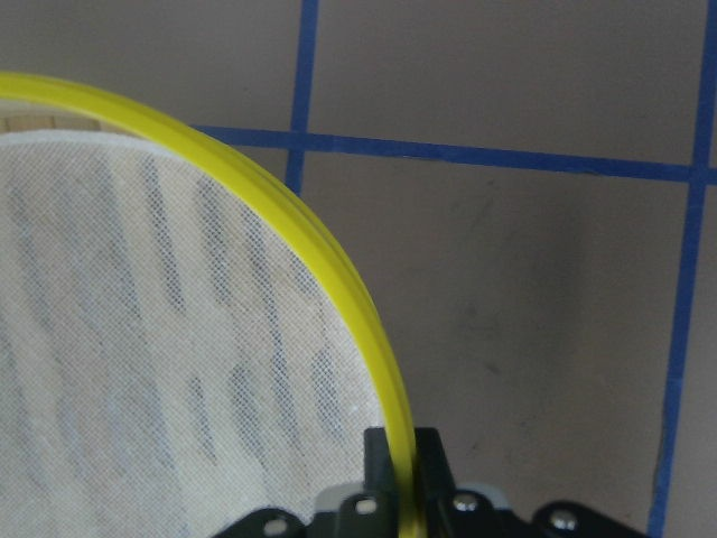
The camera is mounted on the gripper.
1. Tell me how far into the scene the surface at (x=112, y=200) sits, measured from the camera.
15.3 centimetres
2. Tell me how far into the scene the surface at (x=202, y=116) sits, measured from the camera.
30.3 centimetres
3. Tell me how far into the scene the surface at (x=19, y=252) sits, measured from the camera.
15.8 centimetres
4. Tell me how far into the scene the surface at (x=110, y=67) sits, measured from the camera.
30.4 centimetres
